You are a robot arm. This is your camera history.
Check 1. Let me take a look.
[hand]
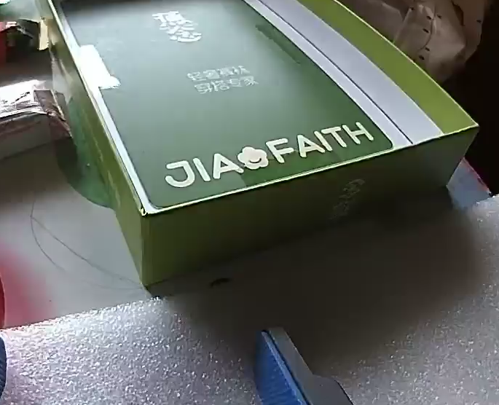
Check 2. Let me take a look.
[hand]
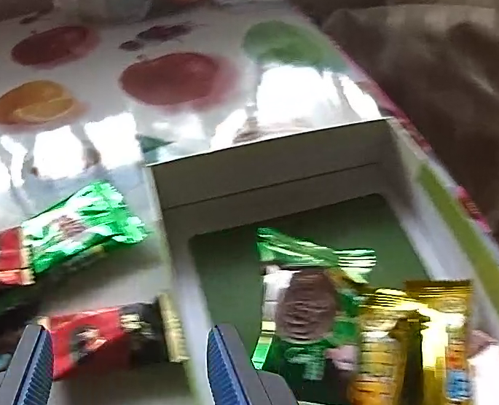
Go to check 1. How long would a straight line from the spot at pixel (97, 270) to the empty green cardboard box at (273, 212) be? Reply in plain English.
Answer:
Somewhere around 60 mm.
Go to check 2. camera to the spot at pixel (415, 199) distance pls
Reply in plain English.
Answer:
Approximately 247 mm.
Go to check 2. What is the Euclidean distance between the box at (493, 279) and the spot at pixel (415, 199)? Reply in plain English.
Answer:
Around 70 mm, point to point.
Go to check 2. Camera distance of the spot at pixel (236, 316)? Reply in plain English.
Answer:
207 mm from the camera.
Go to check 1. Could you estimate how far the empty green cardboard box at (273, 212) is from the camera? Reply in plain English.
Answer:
It's about 138 mm away.
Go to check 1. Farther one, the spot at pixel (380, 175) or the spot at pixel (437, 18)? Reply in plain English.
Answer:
It's the spot at pixel (437, 18).
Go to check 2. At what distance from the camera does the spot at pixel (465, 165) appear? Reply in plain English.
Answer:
Estimated at 528 mm.
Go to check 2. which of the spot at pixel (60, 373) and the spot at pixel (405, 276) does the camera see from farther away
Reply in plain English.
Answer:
The spot at pixel (405, 276), I'd say.
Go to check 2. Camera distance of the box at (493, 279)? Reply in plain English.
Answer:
About 191 mm.
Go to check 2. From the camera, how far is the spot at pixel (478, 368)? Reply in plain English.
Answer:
The camera is 166 mm from the spot at pixel (478, 368).
